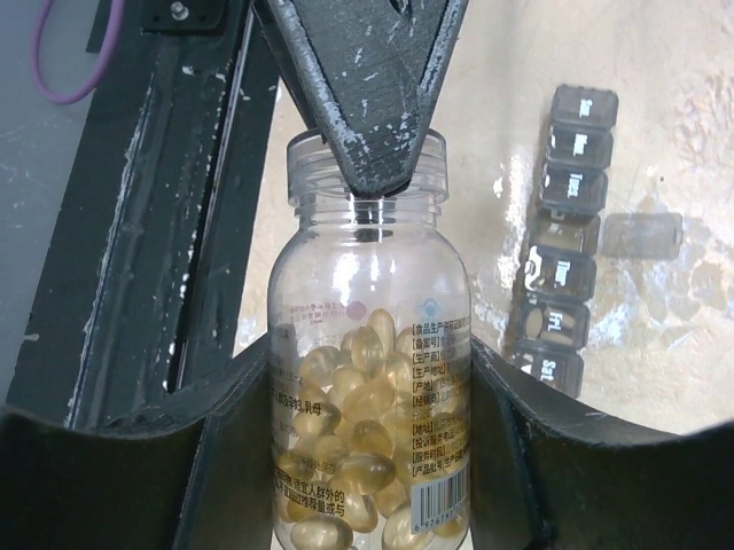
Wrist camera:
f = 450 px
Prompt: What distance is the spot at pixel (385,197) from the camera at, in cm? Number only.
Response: 9.6

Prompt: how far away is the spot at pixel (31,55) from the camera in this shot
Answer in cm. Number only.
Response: 37.5

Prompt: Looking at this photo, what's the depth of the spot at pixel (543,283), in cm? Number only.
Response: 26.6

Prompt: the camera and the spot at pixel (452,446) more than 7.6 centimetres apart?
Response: Yes

